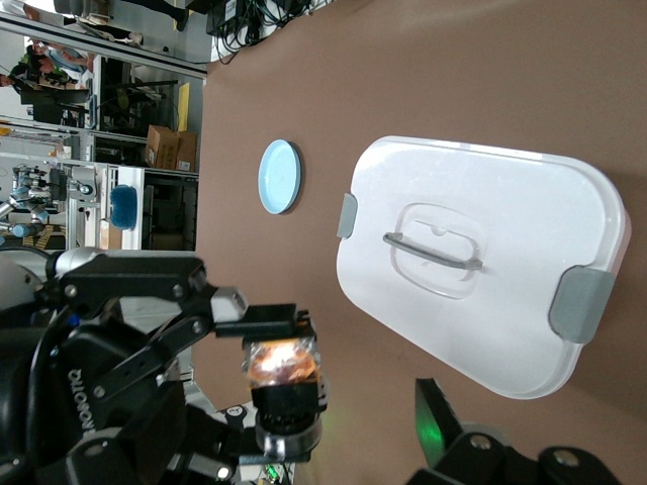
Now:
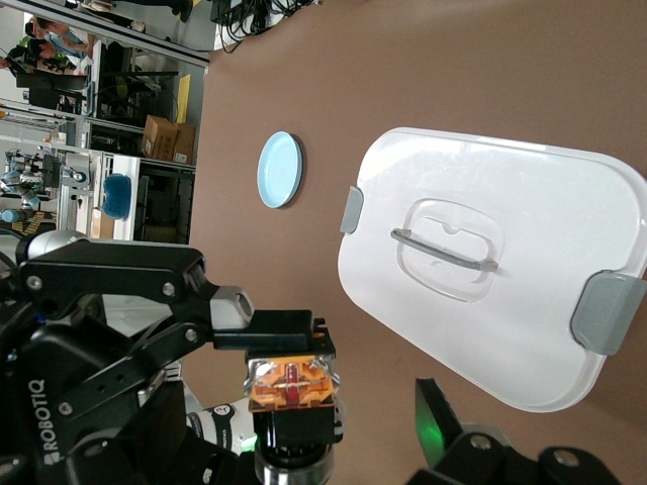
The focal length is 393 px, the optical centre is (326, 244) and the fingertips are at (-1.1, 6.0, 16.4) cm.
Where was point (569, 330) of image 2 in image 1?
[548, 322]
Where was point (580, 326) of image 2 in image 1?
[557, 318]
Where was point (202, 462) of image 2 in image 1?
[212, 436]
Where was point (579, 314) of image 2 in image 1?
[556, 307]
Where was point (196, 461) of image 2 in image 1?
[207, 435]
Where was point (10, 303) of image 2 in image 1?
[44, 311]
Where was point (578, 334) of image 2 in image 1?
[556, 326]
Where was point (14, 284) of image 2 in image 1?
[48, 295]
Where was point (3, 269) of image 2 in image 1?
[36, 282]
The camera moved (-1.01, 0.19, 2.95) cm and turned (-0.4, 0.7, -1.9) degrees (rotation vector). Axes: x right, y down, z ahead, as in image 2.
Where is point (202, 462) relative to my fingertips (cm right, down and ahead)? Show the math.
Match in image 1: (212, 436)
Lens distortion: small
Without the rotation = (212, 436) rotated by (0.4, -0.7, 1.9) degrees = (201, 429)
Parallax in y = 429 - 462 = -33 px
Pixels from centre = 429 - 244 = 185 px
Depth = (focal length * move down - pixels from centre * move ahead) / parallax = (393 * 0.19 - 185 * 2.95) / (-33) = (74.67 - 545.75) / (-33) = -471.08 / (-33) = 14.3 cm
Right of the camera = (x - centre x) * depth / focal length = (202 - 326) * 14.3 / 393 = -4.5 cm
Down from the camera = (y - centre y) * depth / focal length = (462 - 244) * 14.3 / 393 = 7.9 cm
Offset = (right, down, depth) - fingertips = (-4.5, 7.9, 14.3) - (-1.1, 6.0, 16.4) = (-3.4, 1.9, -2.1) cm
Between the fingers? maybe
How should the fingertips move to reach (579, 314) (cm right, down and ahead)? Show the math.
Match in image 1: (556, 307)
Lens distortion: small
Without the rotation = (556, 307) rotated by (0.4, -0.7, 1.9) degrees = (547, 311)
Parallax in x = 547 - 579 = -32 px
Pixels from centre = 547 - 326 = 221 px
Depth = (focal length * move right - pixels from centre * move ahead) / parallax = (393 * (-1.01) - 221 * 2.95) / (-32) = (-396.93 - 651.95) / (-32) = -1048.88 / (-32) = 32.8 cm
Right of the camera ≈ 21.5 cm
Down from the camera ≈ 6.0 cm
Offset = (right, down, depth) - fingertips = (21.5, 6.0, 32.8) - (-1.1, 6.0, 16.4) = (22.6, 0.0, 16.4) cm
Between the fingers? no
